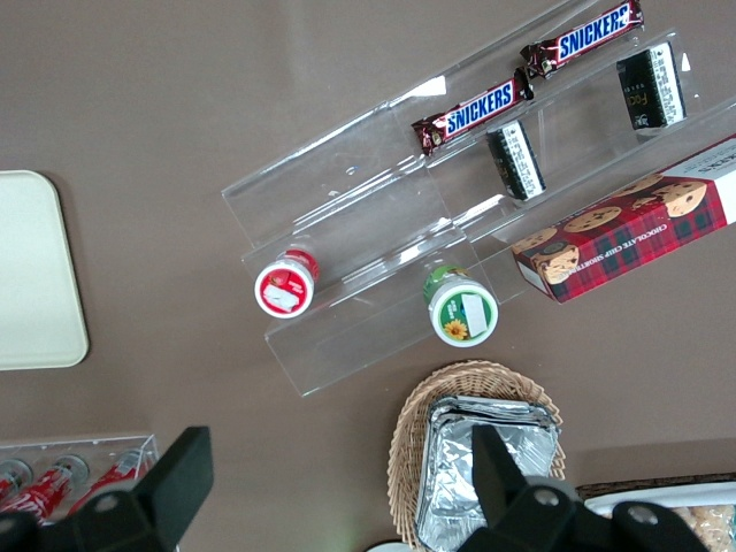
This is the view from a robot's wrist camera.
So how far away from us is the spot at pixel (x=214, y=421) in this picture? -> Somewhere near 64.0 centimeters.
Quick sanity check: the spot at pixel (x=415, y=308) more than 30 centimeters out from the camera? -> Yes
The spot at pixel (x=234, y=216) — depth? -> Its depth is about 57.3 centimeters.
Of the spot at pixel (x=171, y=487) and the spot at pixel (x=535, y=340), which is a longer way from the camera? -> I'd go with the spot at pixel (x=535, y=340).
